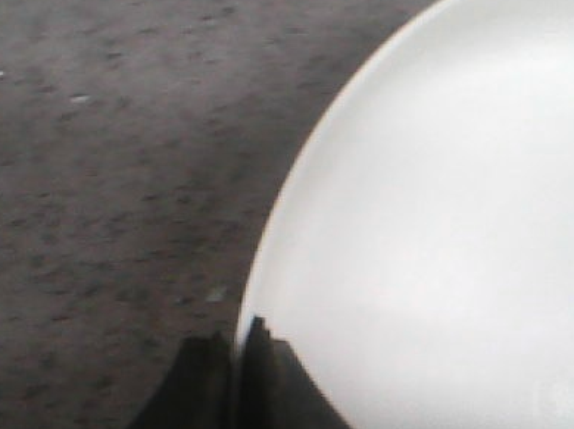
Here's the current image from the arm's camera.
- How far does the camera sit from the spot at x=6, y=368, in millimetres? Tell me briefly.
- Maybe 172 mm.
- distance camera the spot at x=427, y=135
Report lengths in millimetres. Tell me briefly.
- 176 mm or so.
- what is distance of the spot at x=434, y=243 to the camera
Report lengths in millimetres. Tell me briefly.
- Approximately 177 mm.
- How distant is the spot at x=434, y=243 from the spot at x=208, y=187, in millimetres? Tell me briefly.
- Approximately 62 mm.
- Give me the depth of the spot at x=570, y=59. Report lengths in millimetres. Tell me briefly.
- The spot at x=570, y=59 sits about 188 mm away.
